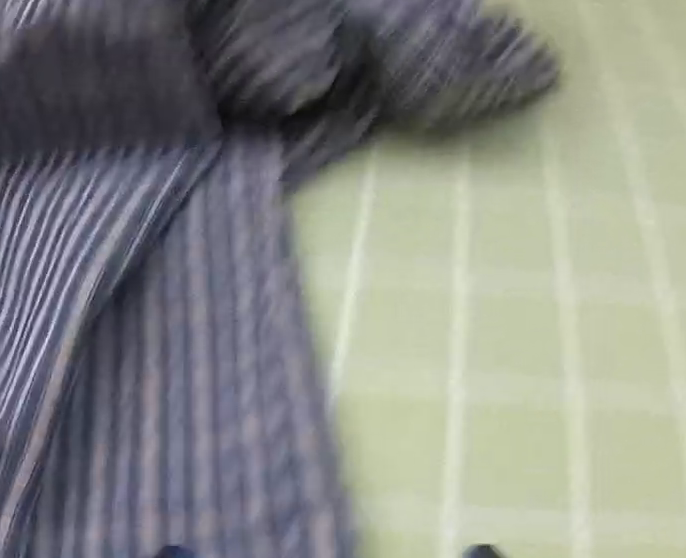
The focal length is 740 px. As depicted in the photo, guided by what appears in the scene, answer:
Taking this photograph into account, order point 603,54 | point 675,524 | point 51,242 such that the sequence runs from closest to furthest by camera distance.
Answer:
point 675,524, point 51,242, point 603,54

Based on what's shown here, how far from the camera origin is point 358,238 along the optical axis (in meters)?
0.295

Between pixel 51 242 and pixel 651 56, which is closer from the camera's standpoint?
pixel 51 242

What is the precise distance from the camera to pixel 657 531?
0.204 metres

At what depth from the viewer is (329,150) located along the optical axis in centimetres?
32.7

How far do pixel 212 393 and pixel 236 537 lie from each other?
5.3 cm

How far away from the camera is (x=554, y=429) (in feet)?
0.763

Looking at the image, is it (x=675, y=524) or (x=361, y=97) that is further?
(x=361, y=97)

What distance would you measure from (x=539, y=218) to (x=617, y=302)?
0.052 m

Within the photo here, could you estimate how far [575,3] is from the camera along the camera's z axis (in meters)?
0.451

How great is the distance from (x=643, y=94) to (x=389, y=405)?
243 mm

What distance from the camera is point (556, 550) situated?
0.203 m

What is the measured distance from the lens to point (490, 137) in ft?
1.128

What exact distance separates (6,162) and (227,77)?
0.110 m

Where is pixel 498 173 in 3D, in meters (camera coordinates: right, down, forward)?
(0.068, -0.047, 0.324)

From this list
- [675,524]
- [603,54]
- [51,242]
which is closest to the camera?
[675,524]

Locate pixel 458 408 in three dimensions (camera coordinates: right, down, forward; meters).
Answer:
(0.038, 0.042, 0.239)

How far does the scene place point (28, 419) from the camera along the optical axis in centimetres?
22.9

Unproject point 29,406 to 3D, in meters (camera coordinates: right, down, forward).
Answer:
(-0.105, 0.041, 0.233)

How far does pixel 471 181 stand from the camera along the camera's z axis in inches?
12.61

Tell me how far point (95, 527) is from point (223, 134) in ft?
0.613

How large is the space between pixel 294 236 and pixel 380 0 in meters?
0.119

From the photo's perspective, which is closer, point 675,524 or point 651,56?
point 675,524
